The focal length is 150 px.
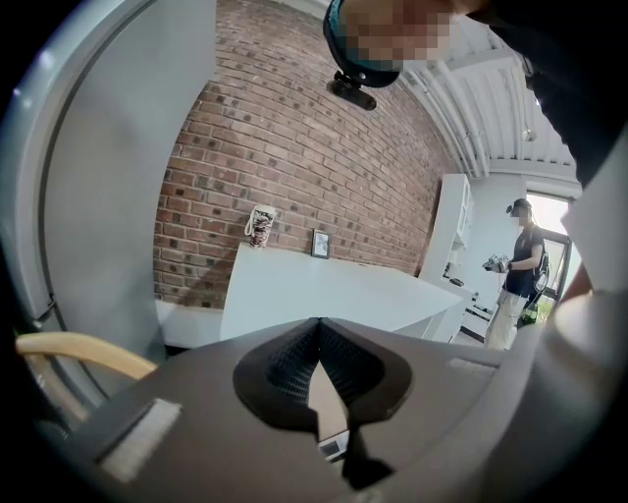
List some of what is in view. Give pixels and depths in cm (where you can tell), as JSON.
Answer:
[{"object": "person", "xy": [520, 264]}, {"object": "white counter", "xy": [323, 294], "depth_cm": 36.2}, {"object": "brick wall", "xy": [293, 148], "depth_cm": 63.9}]

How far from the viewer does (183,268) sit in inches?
21.79

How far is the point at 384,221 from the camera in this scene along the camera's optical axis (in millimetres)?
1028

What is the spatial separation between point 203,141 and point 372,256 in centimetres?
120.0

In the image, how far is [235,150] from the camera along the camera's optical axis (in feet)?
1.755

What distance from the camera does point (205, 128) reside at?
44.5cm

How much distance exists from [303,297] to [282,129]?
740 millimetres

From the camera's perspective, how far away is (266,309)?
236mm

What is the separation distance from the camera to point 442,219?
1252 millimetres

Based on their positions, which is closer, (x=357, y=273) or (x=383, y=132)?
(x=357, y=273)

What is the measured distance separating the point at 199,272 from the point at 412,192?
1609 mm

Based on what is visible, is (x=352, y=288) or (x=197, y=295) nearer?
(x=352, y=288)

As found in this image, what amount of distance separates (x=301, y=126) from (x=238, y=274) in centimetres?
74.5

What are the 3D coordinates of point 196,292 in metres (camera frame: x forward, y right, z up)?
(0.603, -0.581, -0.215)

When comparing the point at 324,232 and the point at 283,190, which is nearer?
the point at 283,190

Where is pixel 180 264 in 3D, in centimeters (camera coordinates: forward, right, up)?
(54.4, -62.0, -7.4)

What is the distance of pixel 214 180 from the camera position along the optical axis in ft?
1.748

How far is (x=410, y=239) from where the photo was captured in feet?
4.111
